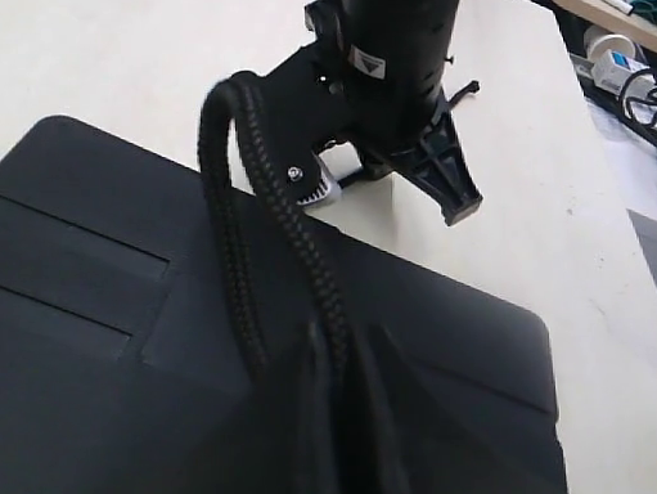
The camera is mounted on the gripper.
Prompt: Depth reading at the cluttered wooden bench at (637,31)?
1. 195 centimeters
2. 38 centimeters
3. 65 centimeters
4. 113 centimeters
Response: 4. 113 centimeters

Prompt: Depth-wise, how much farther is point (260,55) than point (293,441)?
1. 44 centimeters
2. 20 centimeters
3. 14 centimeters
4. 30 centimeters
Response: 1. 44 centimeters

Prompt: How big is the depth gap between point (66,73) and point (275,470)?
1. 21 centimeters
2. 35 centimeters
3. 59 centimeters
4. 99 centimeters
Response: 2. 35 centimeters

